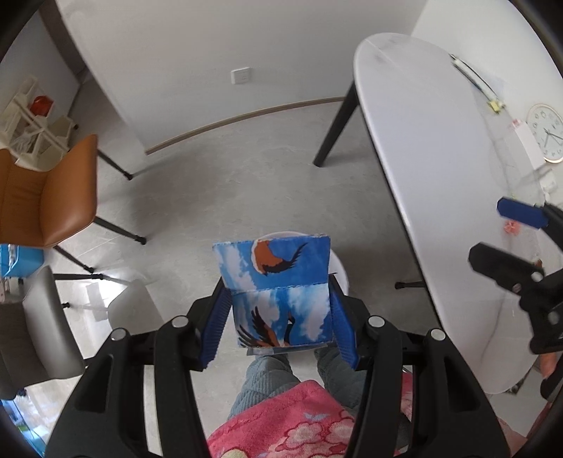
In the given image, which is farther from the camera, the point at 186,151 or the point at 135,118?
the point at 186,151

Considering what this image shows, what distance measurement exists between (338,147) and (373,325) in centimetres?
121.9

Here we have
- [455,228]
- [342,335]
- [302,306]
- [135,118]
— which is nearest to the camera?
[342,335]

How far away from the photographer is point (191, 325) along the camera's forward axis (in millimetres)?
74

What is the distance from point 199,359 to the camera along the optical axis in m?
0.063

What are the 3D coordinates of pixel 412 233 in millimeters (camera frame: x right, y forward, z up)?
(169, 235, -5)

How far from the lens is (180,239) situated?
0.962 m

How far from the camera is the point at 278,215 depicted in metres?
1.014

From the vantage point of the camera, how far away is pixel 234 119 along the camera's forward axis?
44.92 inches

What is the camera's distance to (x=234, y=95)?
970 mm

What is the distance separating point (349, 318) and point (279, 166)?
106.6 centimetres

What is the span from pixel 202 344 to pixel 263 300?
0.139 feet

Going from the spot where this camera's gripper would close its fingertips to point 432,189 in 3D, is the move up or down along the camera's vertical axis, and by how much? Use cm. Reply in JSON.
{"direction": "up", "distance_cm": 9.3}

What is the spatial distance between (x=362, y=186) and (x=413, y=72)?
2.484ft

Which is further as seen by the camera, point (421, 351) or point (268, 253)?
point (268, 253)

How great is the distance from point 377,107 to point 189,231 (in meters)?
0.921

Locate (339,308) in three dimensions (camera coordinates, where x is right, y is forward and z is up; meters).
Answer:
(0.028, 0.090, -0.036)

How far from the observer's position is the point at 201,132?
112.7 centimetres

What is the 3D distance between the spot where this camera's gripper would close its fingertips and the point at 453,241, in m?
0.271

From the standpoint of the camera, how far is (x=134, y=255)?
925 mm

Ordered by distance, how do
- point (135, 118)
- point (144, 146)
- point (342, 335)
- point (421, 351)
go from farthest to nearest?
point (144, 146) → point (135, 118) → point (342, 335) → point (421, 351)

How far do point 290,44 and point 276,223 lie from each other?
87.7cm

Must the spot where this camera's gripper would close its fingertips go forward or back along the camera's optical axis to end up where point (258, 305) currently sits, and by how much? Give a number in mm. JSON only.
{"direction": "back", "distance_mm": 25}

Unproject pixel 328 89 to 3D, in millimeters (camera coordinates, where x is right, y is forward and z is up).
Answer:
(314, 1123, 862)

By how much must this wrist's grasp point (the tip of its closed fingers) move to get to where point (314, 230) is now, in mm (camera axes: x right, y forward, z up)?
(173, 871, 26)

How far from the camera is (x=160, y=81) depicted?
701 millimetres

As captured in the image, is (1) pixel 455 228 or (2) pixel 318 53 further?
(2) pixel 318 53
